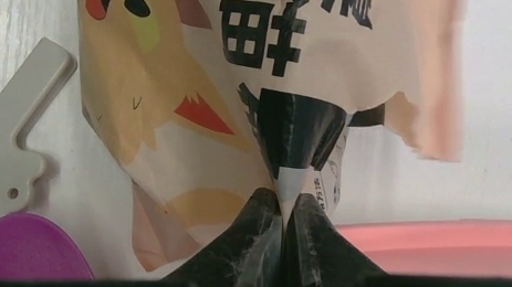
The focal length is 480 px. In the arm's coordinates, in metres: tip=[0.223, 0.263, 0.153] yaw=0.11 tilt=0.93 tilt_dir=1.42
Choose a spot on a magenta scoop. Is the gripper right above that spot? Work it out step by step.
Magenta scoop: pixel (23, 250)
Spot straight below the gripper: (204, 178)
Error right in the picture ≈ -0.089 m
Error up in the picture ≈ -0.028 m
Picture right, in the arm's axes = (cos(yaw), sin(yaw)) = (cos(0.11), sin(0.11)) = (0.994, 0.110)
Picture up, in the arm's axes = (-sin(yaw), cos(yaw)) = (-0.110, 0.994)
Move = error right * picture right + error up * picture up = -0.089 * (0.994, 0.110) + (-0.028) * (-0.110, 0.994) = (-0.085, -0.038) m
Target = tip + move = (0.223, 0.263) + (-0.085, -0.038) = (0.138, 0.225) m
Distance to move = sqrt((-0.085)^2 + (-0.038)^2) = 0.093 m
Lined up (within 0.02 m)? 0.093 >= 0.02, so no
